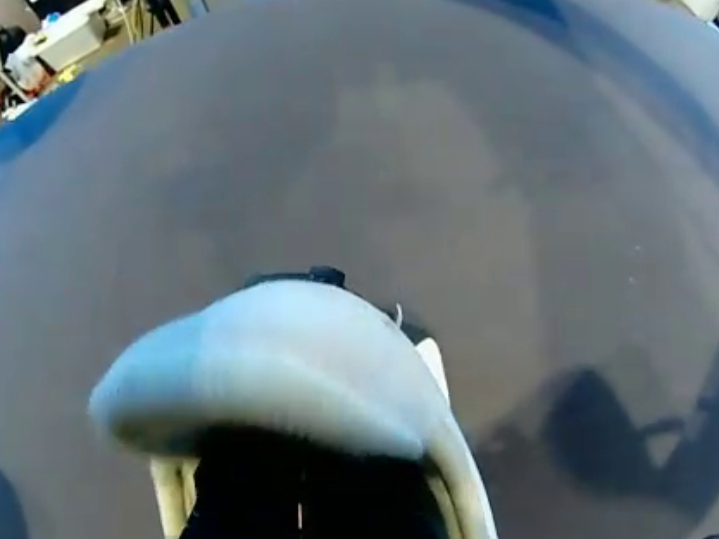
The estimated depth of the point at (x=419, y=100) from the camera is 19.3 centimetres.
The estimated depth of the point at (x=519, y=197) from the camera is 17.4 centimetres.
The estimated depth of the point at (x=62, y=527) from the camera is 11.8 centimetres.
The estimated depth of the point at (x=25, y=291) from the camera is 16.1 centimetres.
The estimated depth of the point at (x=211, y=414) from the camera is 6.9 centimetres.
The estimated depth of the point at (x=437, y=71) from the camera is 20.1 centimetres.
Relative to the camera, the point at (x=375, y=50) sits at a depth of 20.7 centimetres.
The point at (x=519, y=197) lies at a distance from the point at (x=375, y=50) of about 13.0 centimetres.
